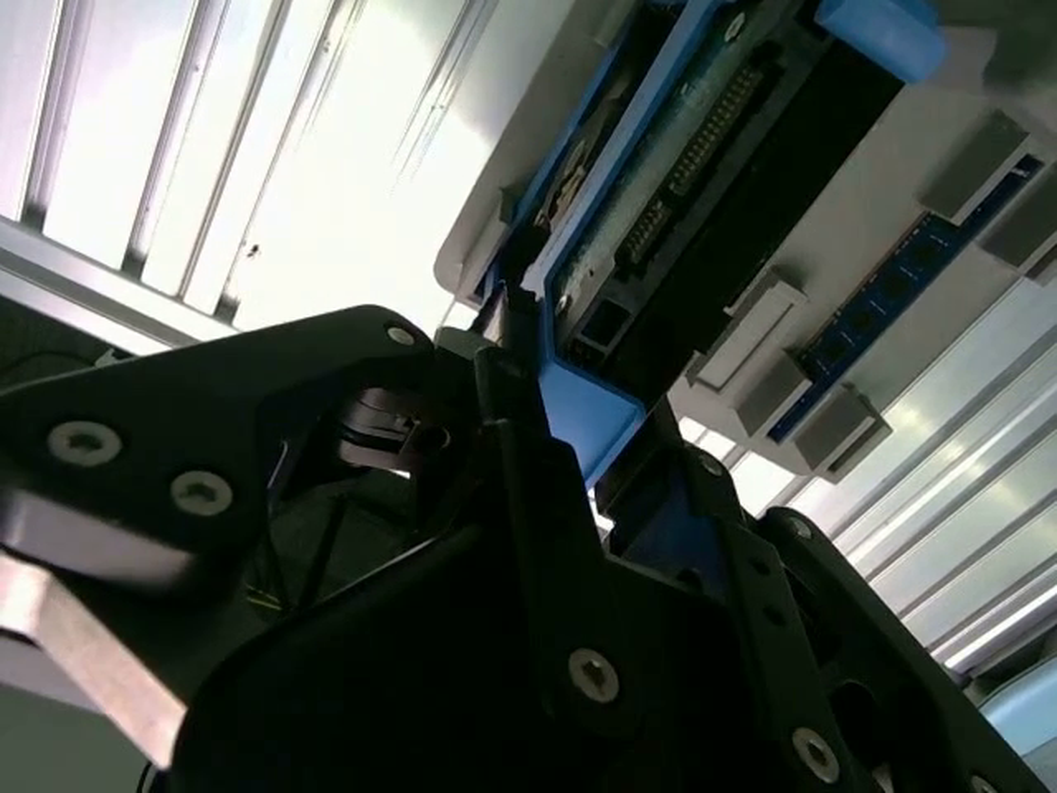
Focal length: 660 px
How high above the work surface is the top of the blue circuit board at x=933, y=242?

Its top is 30 millimetres up.

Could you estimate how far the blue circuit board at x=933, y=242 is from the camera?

It's about 242 millimetres away.

